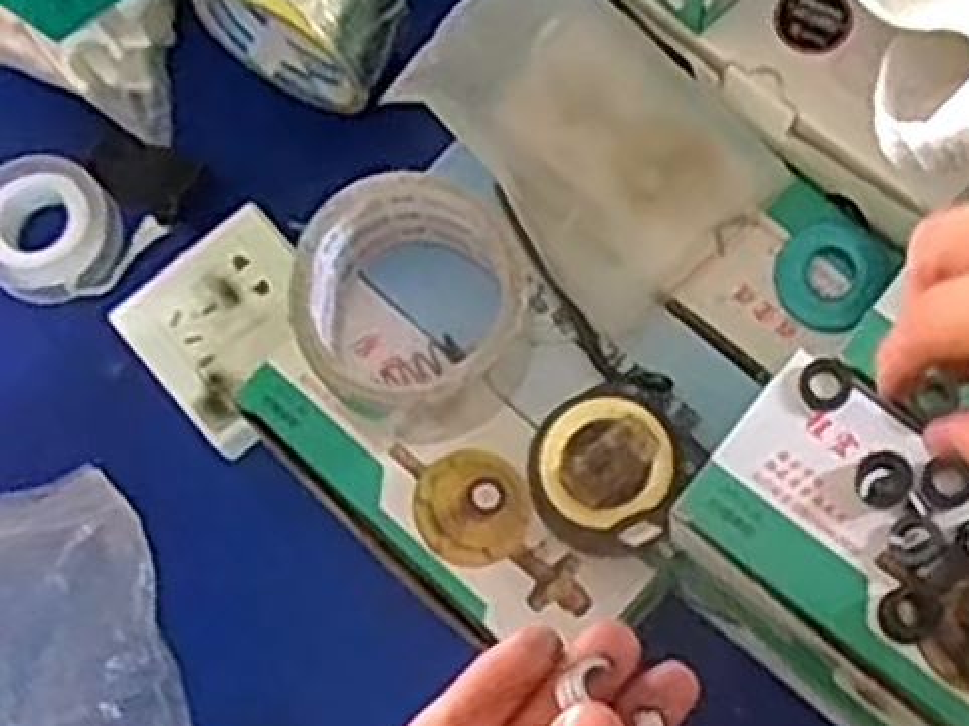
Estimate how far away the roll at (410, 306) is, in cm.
52.9
